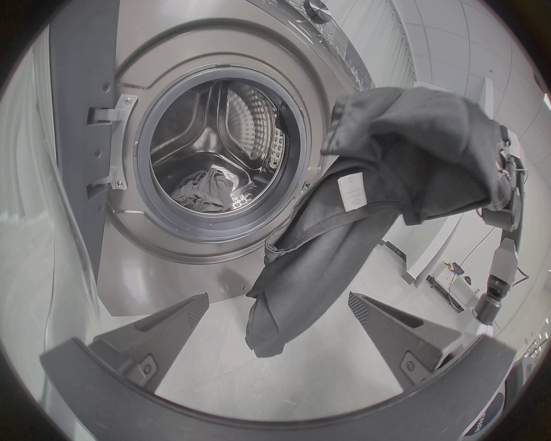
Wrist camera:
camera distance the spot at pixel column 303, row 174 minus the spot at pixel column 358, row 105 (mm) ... 232
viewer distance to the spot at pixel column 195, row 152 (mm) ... 431
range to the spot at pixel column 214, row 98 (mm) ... 369
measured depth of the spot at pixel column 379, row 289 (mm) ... 976
